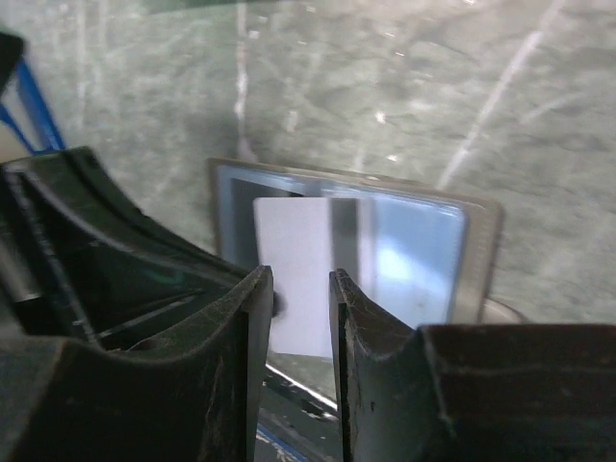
Q1. Pixel 15,83 vs pixel 574,195: is the first one farther from the camera?
A1. yes

Q2. Find the depth of pixel 411,55. Use m. Leave out the unit.
A2. 0.147

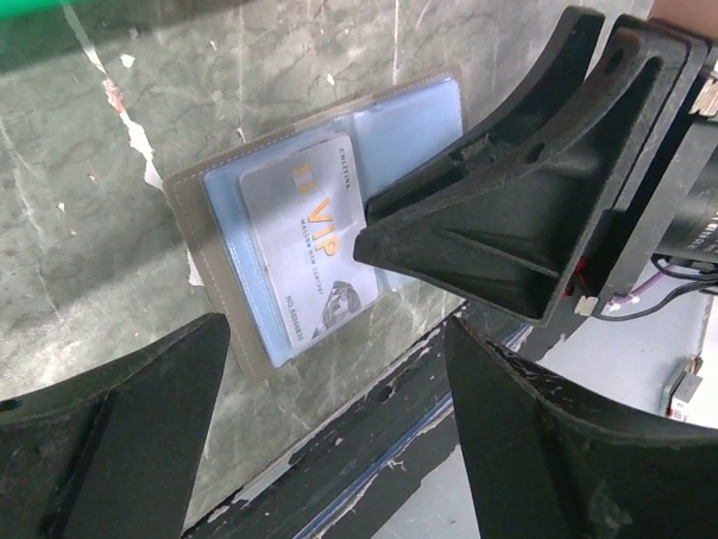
Q3. Pixel 631,242 vs pixel 624,518: is the first one farther from the camera?
A3. yes

Q4. Find the depth of pixel 339,380. Use m. Leave out the unit.
A4. 0.258

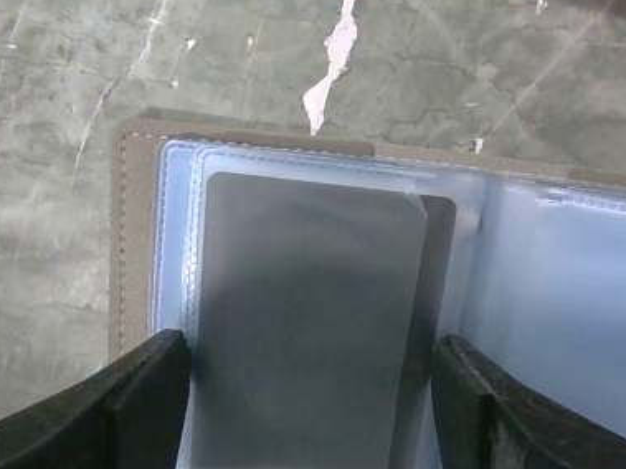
Q5. Find the depth of pixel 329,289. Use m. Leave out the unit.
A5. 0.148

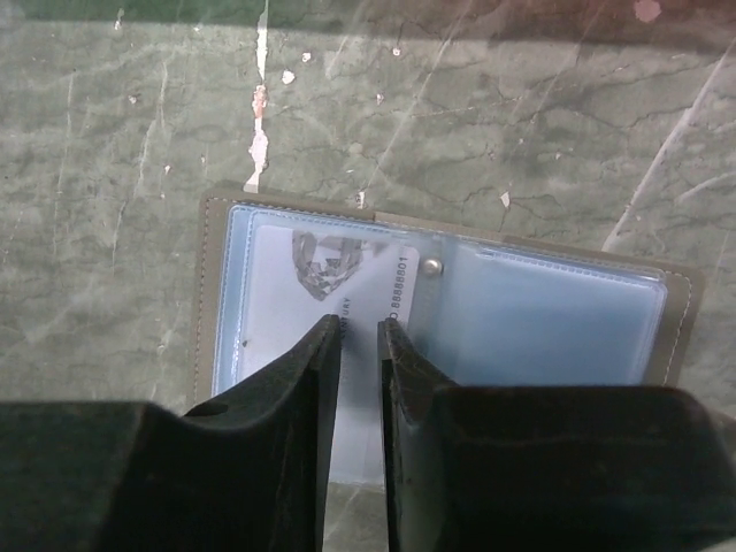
Q6. Find the depth of pixel 284,375. Use m. Leave out the unit.
A6. 0.094

